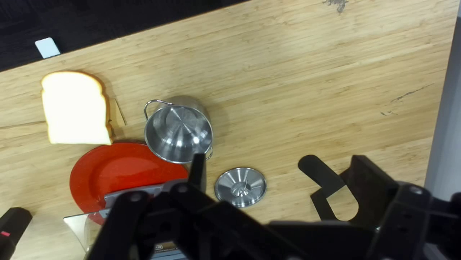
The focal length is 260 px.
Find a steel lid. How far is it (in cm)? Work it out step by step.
Pixel: (241, 187)
Edges: (214, 187), (266, 187)
Size in pixels = 266 - 214 = 52 px
Actual size: about 12.2 cm
Depth = focal length * actual size / size in pixels = 260 * 12.2 / 52 = 61.0 cm
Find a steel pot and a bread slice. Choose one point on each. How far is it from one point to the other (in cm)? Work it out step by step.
Steel pot: at (178, 135), depth: about 52.8 cm
Bread slice: at (76, 108), depth: about 47.2 cm
Offset in the image plane: about 17.9 cm
Depth offset = 52.8 - 47.2 = 5.6 cm
Total distance = sqrt(offset in the image plane^2 + depth offset^2) = sqrt(17.9^2 + 5.6^2) = 18.8 cm
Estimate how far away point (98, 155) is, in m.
0.543
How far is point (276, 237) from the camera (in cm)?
7.8
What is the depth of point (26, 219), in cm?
59.9
